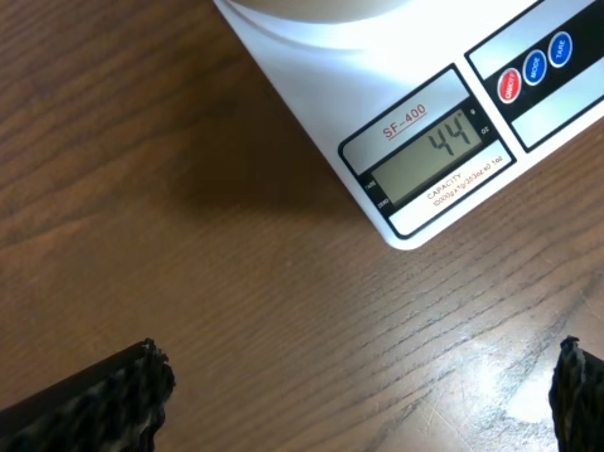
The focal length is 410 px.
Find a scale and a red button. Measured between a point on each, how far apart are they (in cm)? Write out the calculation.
Scale: at (438, 92), depth ≈ 19.0 cm
Red button: at (510, 82), depth ≈ 19.1 cm
Gap across the image ≈ 3.4 cm
Depth gap = 19.1 − 19.0 = 0.1 cm
Total distance = √(gap across the image² + depth gap²) = √(3.4² + 0.1²) = 3.4 cm
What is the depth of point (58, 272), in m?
0.218
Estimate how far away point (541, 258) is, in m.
0.213
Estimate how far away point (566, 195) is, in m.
0.212
